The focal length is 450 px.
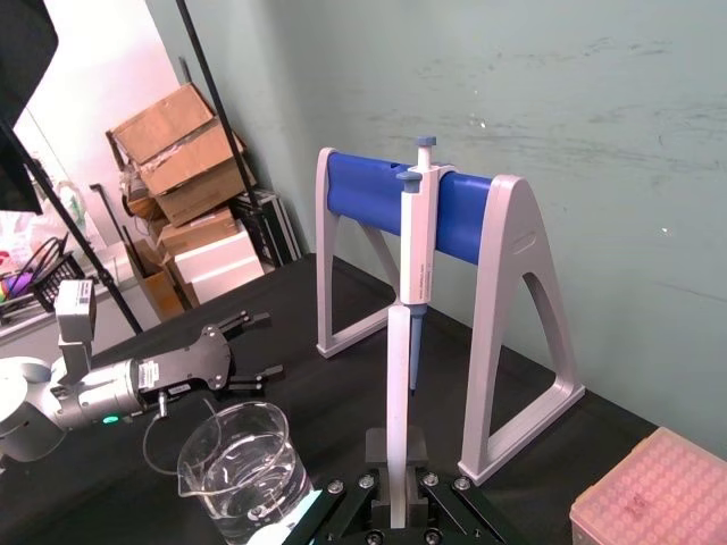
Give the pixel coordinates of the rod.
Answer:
[398,374]

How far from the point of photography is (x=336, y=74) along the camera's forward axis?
1.10 m

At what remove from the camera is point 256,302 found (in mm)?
815

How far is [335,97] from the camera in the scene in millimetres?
1149

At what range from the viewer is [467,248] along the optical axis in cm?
36.8

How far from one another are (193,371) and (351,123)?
33.40 inches

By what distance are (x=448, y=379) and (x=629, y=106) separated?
427 mm

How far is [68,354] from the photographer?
15.39 inches

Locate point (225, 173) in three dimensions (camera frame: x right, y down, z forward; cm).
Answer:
(-56.7, -42.6, 178.1)

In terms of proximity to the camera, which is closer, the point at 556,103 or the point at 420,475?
the point at 420,475

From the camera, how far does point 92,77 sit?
2.10 m

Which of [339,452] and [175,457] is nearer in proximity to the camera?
[339,452]

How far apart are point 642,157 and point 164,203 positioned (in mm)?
1624

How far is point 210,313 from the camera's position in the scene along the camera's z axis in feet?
2.69

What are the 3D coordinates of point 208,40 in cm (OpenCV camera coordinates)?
(-61.2, -92.2, 170.6)

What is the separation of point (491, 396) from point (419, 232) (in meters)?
0.15

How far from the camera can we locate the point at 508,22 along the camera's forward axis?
0.67 m
